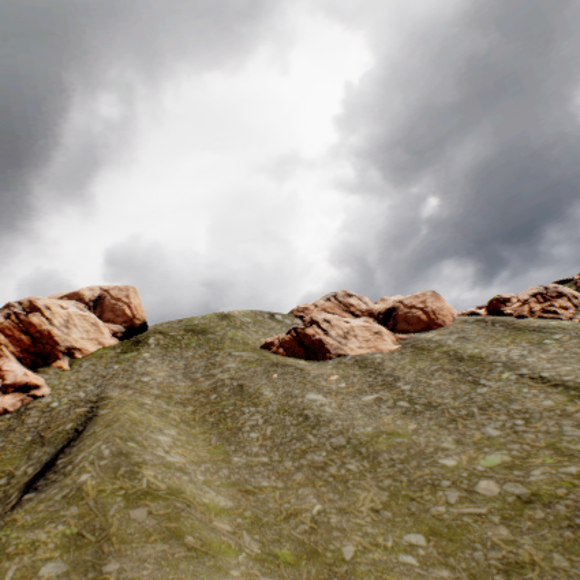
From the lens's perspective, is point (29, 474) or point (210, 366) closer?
point (29, 474)

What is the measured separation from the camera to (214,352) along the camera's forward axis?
59865 millimetres

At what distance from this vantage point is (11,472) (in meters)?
35.8

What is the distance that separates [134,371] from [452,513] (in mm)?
41419

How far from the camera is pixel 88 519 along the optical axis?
2198 centimetres

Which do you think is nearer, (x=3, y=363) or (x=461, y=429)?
(x=461, y=429)

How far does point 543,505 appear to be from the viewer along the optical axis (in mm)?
22365

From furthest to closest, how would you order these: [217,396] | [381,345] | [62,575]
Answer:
1. [381,345]
2. [217,396]
3. [62,575]

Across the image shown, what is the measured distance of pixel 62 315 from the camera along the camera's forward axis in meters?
63.5

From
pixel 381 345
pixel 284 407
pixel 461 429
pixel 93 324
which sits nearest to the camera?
pixel 461 429

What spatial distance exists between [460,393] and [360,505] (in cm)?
1573

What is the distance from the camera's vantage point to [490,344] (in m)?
45.2

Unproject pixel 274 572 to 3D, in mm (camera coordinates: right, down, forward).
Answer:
(-728, 13267, 20018)

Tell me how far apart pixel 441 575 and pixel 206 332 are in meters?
52.9

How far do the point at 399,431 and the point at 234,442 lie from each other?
12739 mm

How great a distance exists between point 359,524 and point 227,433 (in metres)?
15.3

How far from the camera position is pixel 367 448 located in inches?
1210

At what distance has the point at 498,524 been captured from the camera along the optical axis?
21838 millimetres

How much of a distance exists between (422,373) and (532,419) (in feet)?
41.9

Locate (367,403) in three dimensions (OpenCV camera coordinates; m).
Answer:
(6.92, 10.36, 39.15)

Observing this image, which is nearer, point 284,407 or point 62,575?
point 62,575

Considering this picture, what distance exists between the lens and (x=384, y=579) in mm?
19504

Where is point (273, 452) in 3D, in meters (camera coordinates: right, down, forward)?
(-1.26, 12.21, 32.09)
